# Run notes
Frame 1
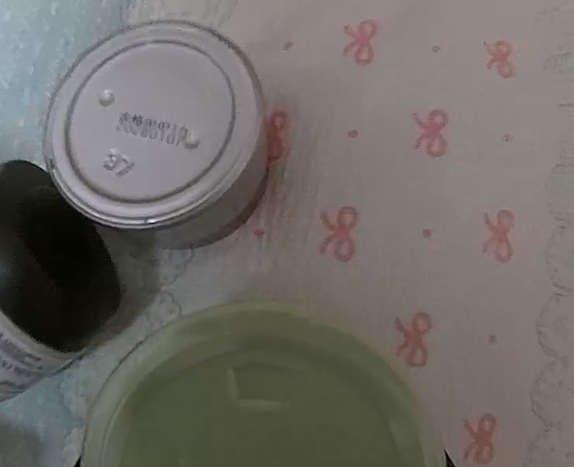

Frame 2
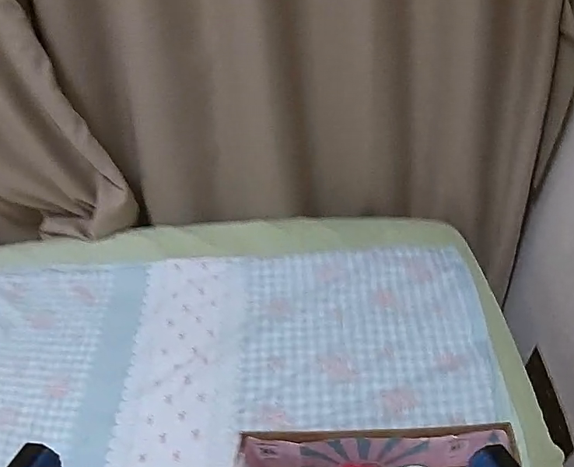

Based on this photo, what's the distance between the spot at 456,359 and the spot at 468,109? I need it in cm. 46.7 cm
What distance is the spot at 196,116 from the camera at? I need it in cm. 87.9 cm
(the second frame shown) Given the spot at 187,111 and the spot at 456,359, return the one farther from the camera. The spot at 187,111
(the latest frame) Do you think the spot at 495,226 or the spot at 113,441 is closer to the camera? The spot at 113,441
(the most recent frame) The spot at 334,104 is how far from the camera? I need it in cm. 88.5 cm
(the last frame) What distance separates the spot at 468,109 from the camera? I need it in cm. 83.4 cm
